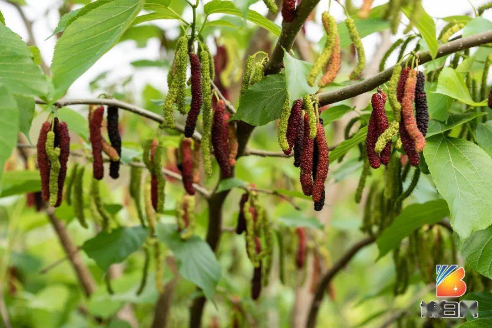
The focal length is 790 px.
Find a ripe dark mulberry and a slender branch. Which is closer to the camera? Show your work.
Ripe dark mulberry: pixel (62, 157), depth ≈ 80.1 cm
Slender branch: pixel (140, 164), depth ≈ 97.9 cm
Depths: 80.1 < 97.9
Closer: ripe dark mulberry
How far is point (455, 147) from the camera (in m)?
0.778
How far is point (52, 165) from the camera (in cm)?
79.2
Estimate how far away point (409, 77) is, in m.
0.699
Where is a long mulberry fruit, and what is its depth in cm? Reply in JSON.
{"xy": [194, 96], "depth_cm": 75.9}
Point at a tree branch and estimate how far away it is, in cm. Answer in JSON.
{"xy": [122, 107], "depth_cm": 85.6}
